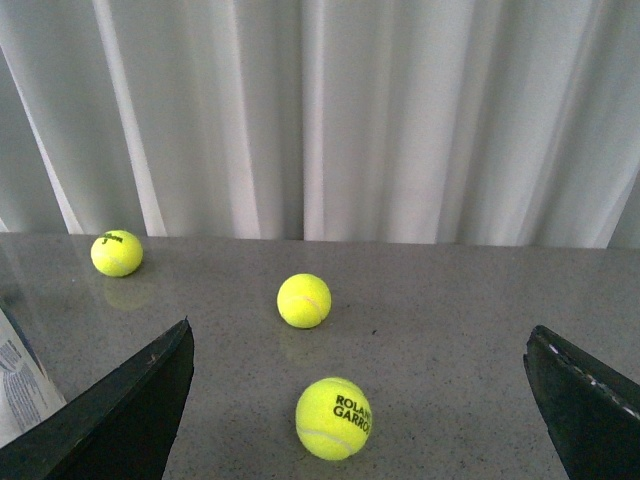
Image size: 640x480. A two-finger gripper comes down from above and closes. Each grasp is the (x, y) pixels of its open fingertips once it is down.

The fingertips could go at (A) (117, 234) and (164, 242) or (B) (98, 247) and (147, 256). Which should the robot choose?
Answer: B

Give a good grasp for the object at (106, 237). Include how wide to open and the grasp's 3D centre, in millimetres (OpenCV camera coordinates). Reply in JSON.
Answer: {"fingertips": [[85, 262], [149, 247]], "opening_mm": 88, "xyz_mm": [-300, 15, 588]}

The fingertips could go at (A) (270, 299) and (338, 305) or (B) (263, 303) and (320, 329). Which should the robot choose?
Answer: A

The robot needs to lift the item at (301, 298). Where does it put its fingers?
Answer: [[276, 291], [333, 314]]

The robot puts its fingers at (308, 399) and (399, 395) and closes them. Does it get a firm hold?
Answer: No

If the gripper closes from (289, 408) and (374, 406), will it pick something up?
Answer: Yes

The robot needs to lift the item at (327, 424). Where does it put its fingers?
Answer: [[284, 417], [382, 423]]

